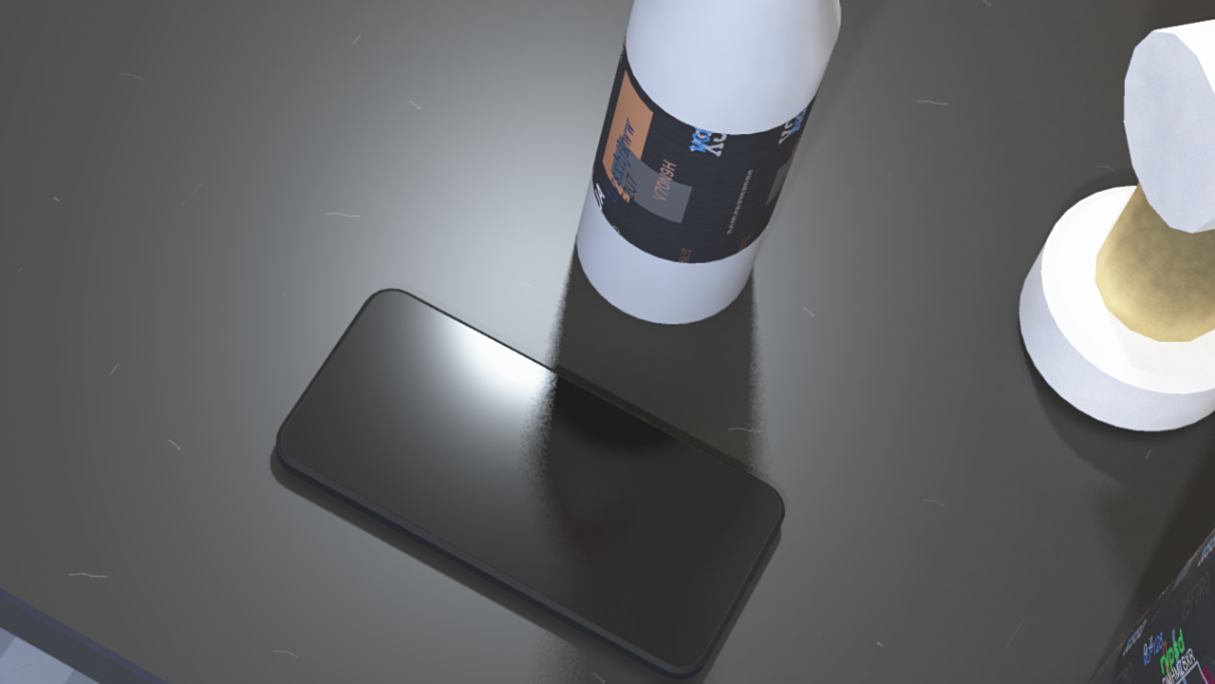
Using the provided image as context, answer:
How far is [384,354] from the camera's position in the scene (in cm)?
83.1

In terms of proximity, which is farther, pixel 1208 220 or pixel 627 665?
pixel 627 665

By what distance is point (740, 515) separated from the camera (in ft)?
2.69

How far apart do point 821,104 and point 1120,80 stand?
0.368 ft

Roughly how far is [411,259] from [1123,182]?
9.97 inches

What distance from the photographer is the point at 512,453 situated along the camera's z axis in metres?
0.82

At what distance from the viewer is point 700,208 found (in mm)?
797

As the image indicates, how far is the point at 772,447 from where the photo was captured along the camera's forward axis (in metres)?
0.84

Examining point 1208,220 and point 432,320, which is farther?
point 432,320

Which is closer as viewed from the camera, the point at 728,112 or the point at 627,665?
the point at 728,112

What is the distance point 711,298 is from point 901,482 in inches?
3.38

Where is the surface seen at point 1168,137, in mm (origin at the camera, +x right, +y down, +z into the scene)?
(164, -60, 762)

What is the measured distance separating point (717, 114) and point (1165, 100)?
0.13 meters

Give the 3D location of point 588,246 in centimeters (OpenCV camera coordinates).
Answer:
(-0.6, -3.1, 85.3)

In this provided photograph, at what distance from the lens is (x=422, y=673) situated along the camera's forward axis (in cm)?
79.0

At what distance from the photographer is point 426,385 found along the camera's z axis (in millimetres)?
828

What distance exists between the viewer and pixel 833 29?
2.458 feet

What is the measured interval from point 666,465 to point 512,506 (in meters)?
0.05

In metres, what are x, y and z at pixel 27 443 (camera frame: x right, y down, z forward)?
(-0.180, 0.031, 0.808)

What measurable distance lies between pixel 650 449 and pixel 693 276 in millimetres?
57

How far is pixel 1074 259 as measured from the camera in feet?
2.80
